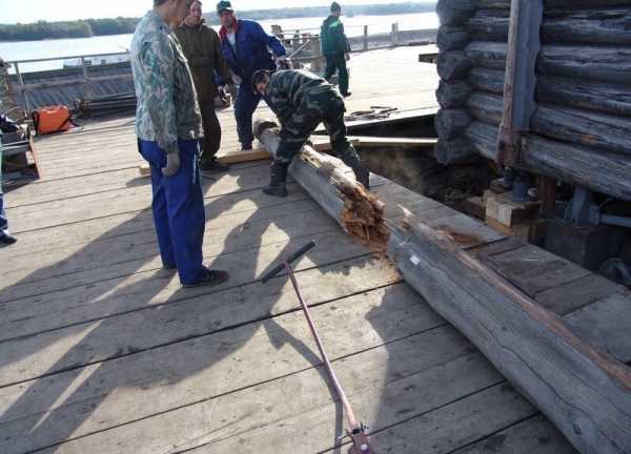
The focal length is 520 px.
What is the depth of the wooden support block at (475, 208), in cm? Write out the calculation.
Opposite edges: (479, 196), (479, 219)
Real span ≈ 30.0 cm
Span in the image = 219 - 196 = 23 px
Distance from the camera = focal length · real span / span in the image = 520 · 30.0 / 23 = 678.3 cm
